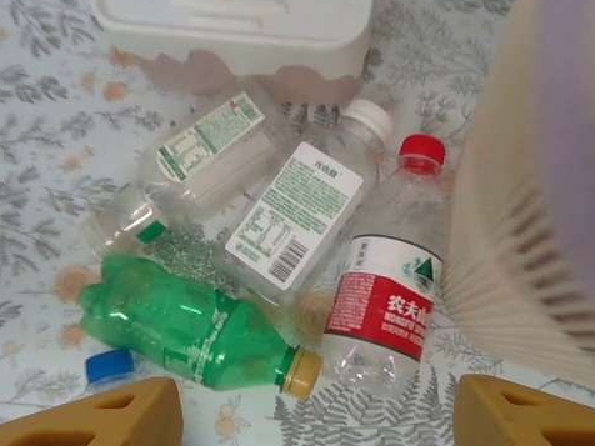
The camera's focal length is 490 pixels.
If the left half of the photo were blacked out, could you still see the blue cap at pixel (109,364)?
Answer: no
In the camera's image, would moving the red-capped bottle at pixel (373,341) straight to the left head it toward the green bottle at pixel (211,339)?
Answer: yes
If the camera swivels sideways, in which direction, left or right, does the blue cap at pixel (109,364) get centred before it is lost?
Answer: left
